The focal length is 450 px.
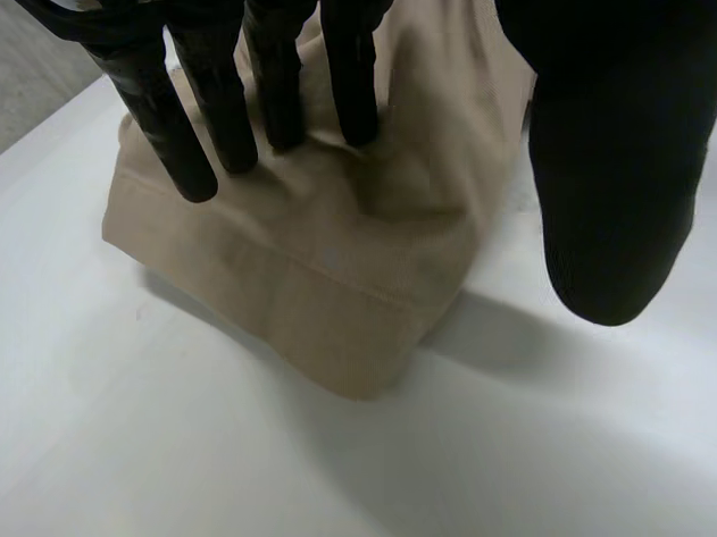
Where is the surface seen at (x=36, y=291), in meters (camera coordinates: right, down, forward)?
(-0.200, 0.014, 0.274)

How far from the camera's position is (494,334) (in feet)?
0.565

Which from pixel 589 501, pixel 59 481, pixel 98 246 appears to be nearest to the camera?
pixel 589 501

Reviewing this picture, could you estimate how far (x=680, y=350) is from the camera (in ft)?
0.507

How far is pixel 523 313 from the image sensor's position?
174 millimetres

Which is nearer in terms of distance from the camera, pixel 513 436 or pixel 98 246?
pixel 513 436

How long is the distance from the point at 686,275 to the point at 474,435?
10.5cm

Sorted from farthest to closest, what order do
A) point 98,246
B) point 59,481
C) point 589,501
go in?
point 98,246
point 59,481
point 589,501

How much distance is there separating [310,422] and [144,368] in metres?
0.087

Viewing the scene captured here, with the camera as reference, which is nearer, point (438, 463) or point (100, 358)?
point (438, 463)

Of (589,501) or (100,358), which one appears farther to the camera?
(100,358)

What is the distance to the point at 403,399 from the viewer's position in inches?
6.49

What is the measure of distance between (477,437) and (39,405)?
0.661 ft

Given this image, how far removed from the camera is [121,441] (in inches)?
7.10

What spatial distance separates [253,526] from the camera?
0.149 meters

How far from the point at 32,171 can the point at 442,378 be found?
48.2cm

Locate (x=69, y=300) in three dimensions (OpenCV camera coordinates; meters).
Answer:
(-0.166, 0.018, 0.254)

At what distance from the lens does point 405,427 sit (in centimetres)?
15.8

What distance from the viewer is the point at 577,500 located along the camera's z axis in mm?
133

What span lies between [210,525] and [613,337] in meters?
0.158

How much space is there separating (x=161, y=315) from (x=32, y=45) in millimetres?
568

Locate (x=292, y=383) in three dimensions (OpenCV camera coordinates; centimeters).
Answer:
(-2.7, 4.7, 18.0)

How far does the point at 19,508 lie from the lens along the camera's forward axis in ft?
0.576
